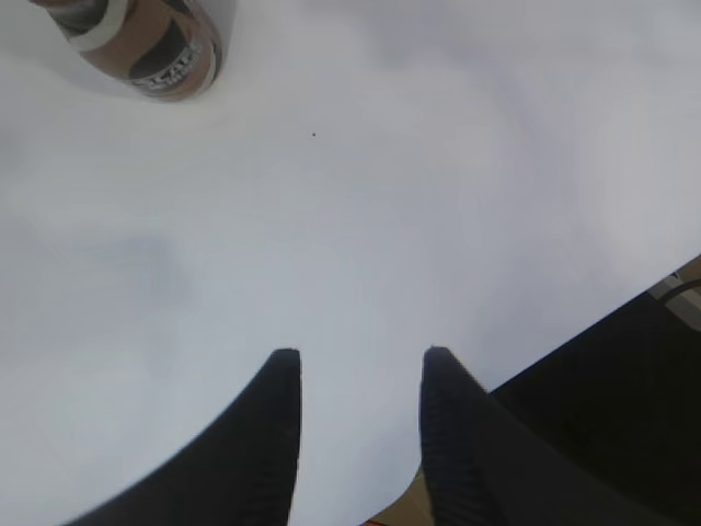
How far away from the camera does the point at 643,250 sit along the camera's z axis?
0.331m

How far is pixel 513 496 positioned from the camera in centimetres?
6.7

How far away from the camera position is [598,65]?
32.2cm

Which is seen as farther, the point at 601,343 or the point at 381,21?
the point at 601,343

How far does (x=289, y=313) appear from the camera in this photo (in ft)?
1.091

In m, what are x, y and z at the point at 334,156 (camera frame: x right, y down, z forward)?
(-0.010, -0.053, 0.325)

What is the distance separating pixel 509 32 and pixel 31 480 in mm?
401

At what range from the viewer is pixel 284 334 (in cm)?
33.4

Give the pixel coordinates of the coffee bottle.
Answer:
[137,46]

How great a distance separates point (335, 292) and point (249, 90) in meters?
0.132

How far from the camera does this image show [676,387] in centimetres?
52.8

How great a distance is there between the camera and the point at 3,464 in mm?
338

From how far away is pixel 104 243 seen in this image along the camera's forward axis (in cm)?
32.8

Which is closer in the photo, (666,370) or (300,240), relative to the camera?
(300,240)

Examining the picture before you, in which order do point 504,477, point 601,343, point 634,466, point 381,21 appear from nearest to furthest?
point 504,477, point 381,21, point 634,466, point 601,343

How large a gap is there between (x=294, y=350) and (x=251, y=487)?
26.2 centimetres

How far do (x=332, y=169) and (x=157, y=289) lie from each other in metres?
0.130

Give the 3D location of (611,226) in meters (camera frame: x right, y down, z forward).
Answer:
(0.158, -0.011, 0.330)
